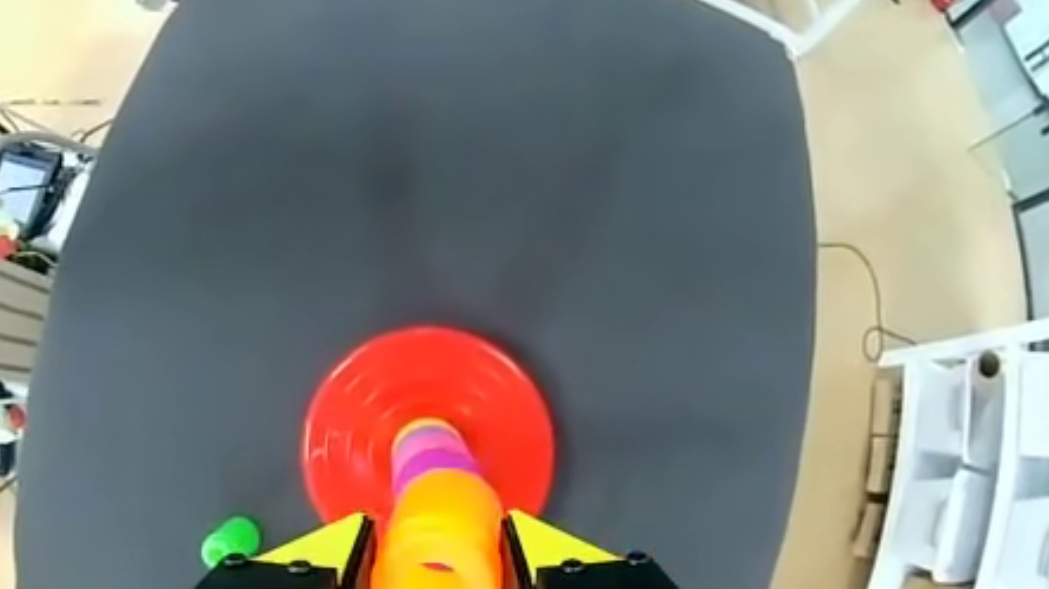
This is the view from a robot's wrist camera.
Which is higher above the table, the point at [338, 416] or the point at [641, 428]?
point at [338, 416]
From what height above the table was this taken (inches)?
13.8
